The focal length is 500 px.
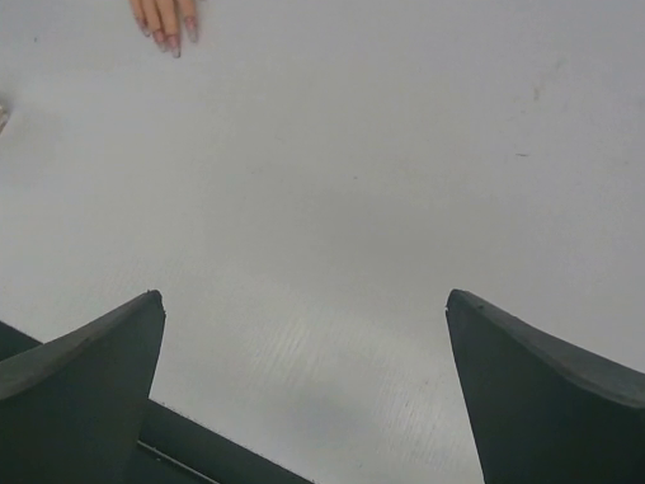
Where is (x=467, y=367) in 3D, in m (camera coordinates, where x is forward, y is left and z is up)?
(0.131, -0.038, -0.033)

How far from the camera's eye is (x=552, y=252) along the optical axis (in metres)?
0.45

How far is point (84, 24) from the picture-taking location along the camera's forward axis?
531mm

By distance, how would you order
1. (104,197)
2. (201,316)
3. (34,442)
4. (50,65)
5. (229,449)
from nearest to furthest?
(34,442), (229,449), (201,316), (104,197), (50,65)

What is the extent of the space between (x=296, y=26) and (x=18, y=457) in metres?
0.52

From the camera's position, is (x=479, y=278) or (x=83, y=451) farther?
(x=479, y=278)

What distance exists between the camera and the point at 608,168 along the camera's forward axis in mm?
472

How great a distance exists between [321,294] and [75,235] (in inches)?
9.54

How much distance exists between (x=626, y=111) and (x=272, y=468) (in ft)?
1.54

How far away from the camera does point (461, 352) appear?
136 mm

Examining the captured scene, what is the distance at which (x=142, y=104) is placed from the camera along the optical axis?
502 mm

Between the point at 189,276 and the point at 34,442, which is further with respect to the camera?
the point at 189,276

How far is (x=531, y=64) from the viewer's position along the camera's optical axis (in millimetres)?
505

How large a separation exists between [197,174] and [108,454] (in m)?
0.40

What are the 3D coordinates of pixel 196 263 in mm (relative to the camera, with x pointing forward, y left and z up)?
(455, 117, -20)

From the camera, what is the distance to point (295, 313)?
0.44 m

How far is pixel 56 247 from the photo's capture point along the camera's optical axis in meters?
0.46

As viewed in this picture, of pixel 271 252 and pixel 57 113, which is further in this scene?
pixel 57 113

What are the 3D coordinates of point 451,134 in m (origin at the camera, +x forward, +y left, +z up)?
(0.485, -0.125, 0.105)

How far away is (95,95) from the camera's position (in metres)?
0.51

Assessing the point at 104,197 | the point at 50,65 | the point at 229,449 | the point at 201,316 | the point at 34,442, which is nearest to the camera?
the point at 34,442

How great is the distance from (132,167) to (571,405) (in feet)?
1.56
